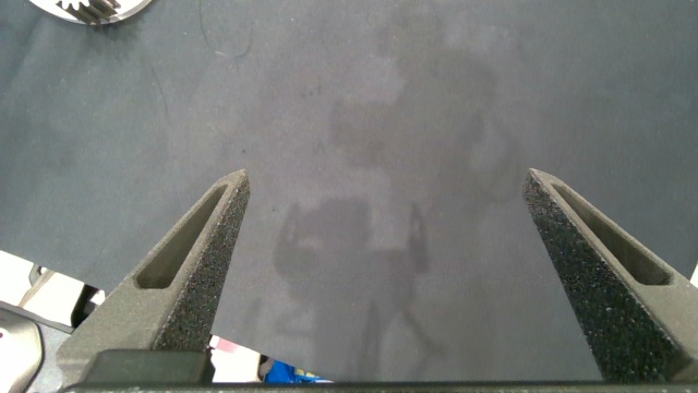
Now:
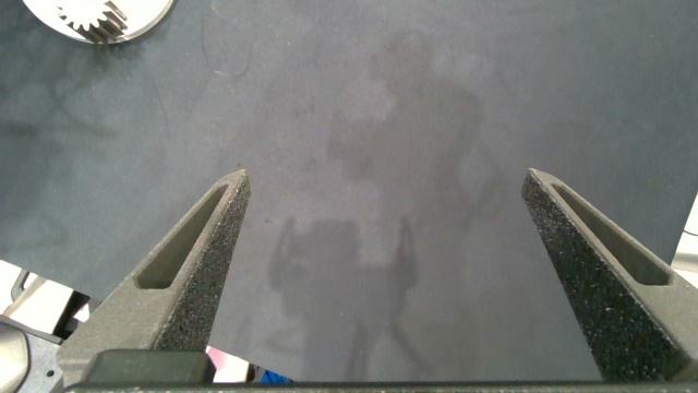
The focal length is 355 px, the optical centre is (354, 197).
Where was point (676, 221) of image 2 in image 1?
out of view
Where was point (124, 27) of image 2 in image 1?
[117, 6]
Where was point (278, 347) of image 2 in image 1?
[289, 338]
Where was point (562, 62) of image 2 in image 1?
[589, 33]
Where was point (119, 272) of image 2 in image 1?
[125, 264]
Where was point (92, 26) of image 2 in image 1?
[82, 5]
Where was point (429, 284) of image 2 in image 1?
[443, 273]
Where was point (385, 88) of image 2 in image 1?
[396, 66]
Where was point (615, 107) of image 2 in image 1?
[648, 81]
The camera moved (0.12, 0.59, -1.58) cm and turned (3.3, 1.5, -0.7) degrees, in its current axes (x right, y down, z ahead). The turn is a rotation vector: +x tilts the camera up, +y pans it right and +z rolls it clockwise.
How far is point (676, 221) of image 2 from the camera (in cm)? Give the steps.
Same point in image 1: out of view, so can't triangulate
Depth by eye: about 34.9 cm
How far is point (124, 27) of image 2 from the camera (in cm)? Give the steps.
Same point in image 1: (117, 6)
Lens distortion: small
Without the rotation = (117, 6) rotated by (-3.3, -1.5, 0.7) degrees = (113, 26)
Disparity in x = 113 - 124 = -11 px
Pixels from centre = 113 - 354 = -241 px
Depth = (focal length * move right - pixels from centre * move ahead) / disparity = (355 * 0.12 - (-241) * (-1.58)) / (-11) = (42.6 - 380.78) / (-11) = -338.18 / (-11) = 30.7 cm
